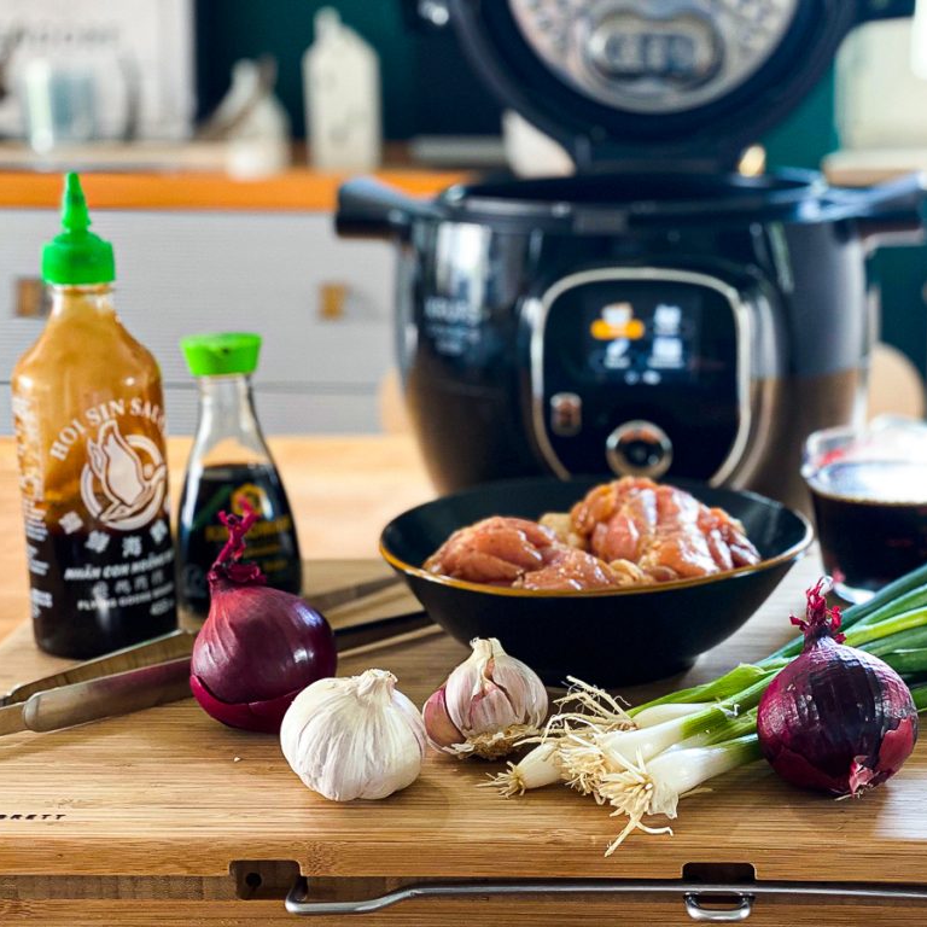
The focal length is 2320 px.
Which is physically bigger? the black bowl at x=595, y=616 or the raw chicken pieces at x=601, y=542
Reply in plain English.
Larger one: the black bowl.
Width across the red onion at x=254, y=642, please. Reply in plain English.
It measures about 6.0 centimetres.
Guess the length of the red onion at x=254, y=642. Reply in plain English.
I'd put the red onion at x=254, y=642 at 9.7 centimetres.
